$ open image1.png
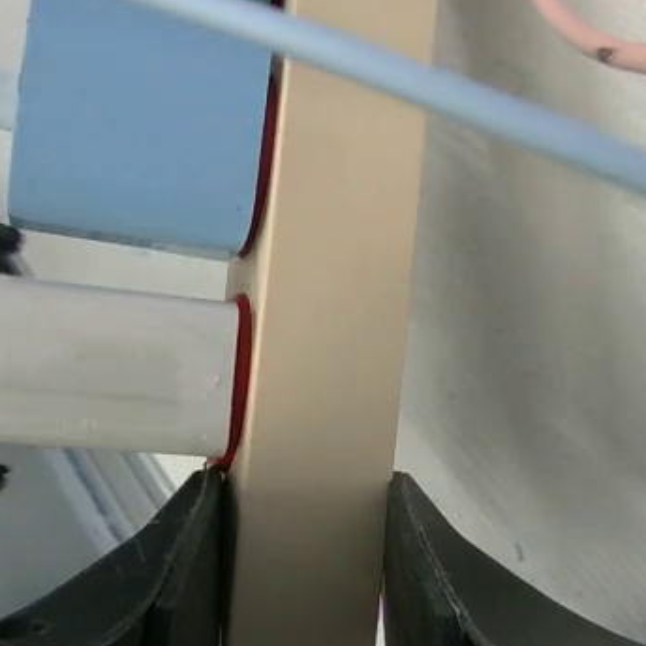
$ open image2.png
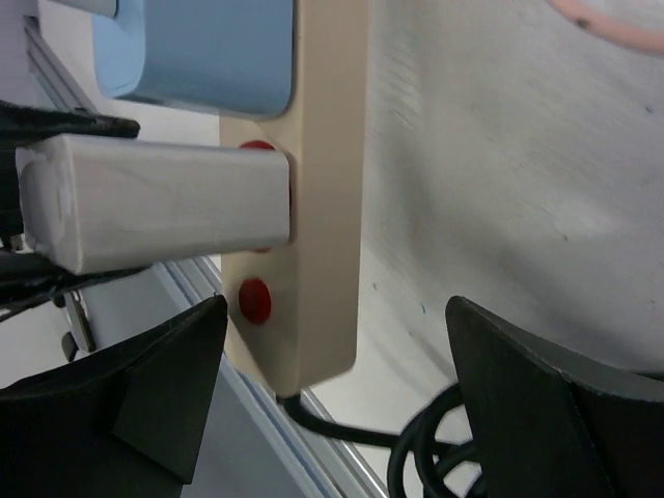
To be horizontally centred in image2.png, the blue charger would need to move right.
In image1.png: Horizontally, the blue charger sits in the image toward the left.
